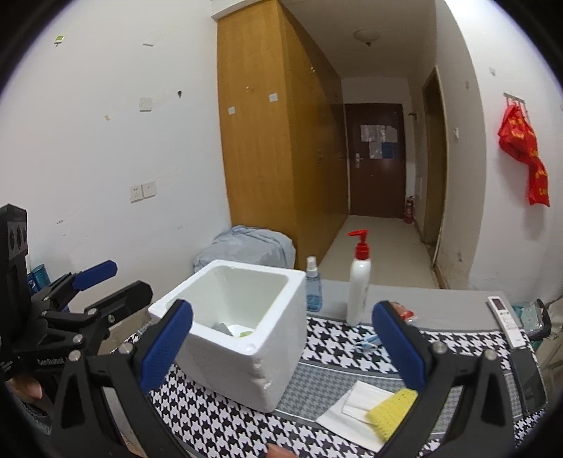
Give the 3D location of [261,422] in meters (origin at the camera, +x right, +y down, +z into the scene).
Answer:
(-0.030, 0.268, 0.231)

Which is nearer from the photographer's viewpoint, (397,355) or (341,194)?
(397,355)

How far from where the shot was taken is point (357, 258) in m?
0.382

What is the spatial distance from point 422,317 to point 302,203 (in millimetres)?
1337

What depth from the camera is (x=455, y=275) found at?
1252 mm

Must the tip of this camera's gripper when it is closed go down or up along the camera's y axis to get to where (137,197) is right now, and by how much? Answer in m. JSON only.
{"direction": "up", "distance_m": 0.270}

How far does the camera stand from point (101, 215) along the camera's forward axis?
804mm

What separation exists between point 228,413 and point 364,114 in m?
4.027

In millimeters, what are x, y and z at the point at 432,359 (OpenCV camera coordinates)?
(58, 46, 58)

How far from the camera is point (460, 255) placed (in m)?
1.201

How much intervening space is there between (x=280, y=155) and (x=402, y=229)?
2.478 meters

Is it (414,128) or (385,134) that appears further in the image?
(385,134)

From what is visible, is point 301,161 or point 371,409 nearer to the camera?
point 371,409

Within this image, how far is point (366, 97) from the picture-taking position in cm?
293.9

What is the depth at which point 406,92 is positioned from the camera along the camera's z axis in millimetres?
2587

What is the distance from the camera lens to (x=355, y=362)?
32.4cm

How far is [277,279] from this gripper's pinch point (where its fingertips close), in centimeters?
21.1

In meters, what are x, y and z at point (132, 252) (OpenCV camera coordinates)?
(-0.839, 0.074, 0.999)

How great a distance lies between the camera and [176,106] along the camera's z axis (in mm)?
1094

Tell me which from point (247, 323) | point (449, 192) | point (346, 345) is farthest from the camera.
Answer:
point (449, 192)

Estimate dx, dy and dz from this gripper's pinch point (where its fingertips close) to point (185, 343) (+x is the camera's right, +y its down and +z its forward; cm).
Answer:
(-12.6, 9.7, 10.6)

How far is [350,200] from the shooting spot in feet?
12.409

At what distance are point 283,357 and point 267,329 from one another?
7.6 centimetres

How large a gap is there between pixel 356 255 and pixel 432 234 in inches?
104.54

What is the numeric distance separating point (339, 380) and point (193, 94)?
1.724m

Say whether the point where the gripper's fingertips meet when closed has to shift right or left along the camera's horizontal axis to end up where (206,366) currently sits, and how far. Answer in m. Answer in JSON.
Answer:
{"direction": "left", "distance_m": 0.101}

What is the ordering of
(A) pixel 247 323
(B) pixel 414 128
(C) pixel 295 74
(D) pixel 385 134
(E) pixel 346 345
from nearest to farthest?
(E) pixel 346 345 < (A) pixel 247 323 < (C) pixel 295 74 < (B) pixel 414 128 < (D) pixel 385 134
